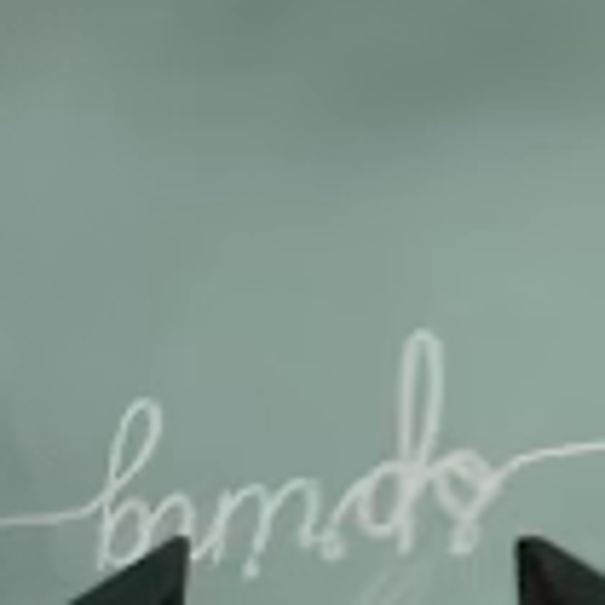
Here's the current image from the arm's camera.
Estimate the distance from the camera to point (x=193, y=279). Give it in inches. Number only.
10.8
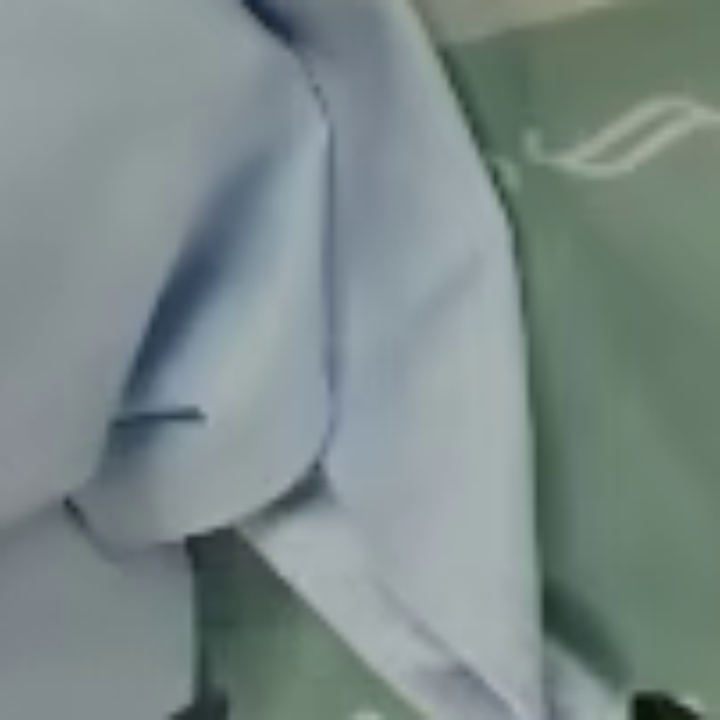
Estimate the distance from the camera to point (x=630, y=559). Give it in inches. Number only.
10.4
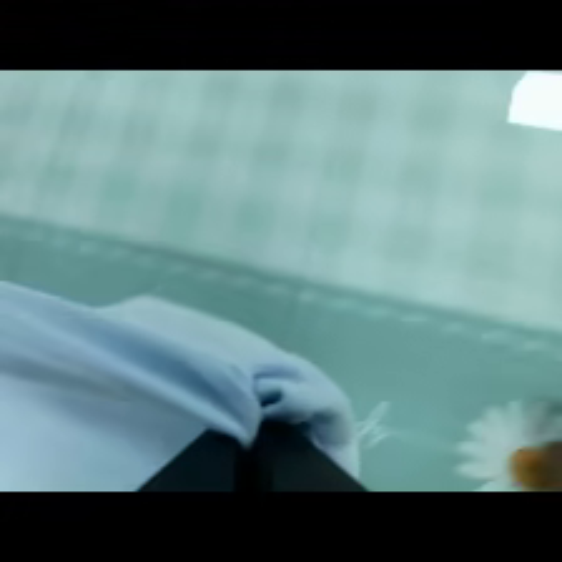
Estimate the distance from the camera to point (x=41, y=194). Give it in inches. Number only.
26.3
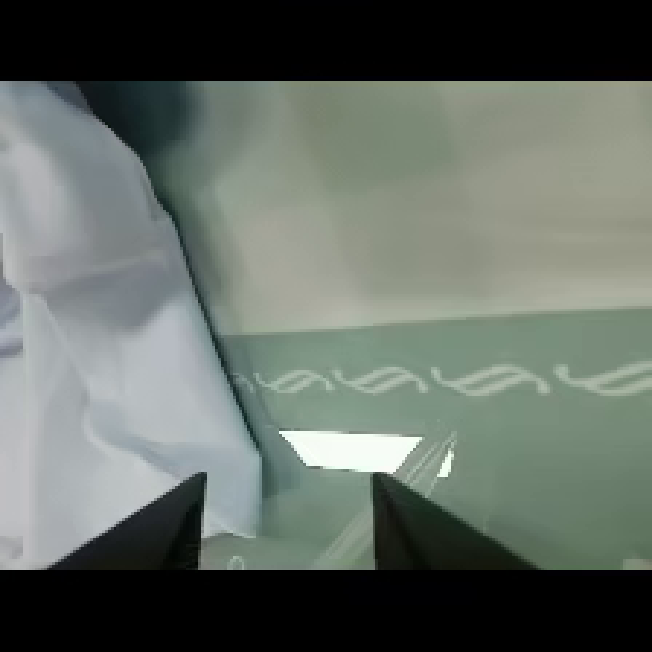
Estimate the distance from the camera to point (x=403, y=443). Give it in inches. Number only.
8.8
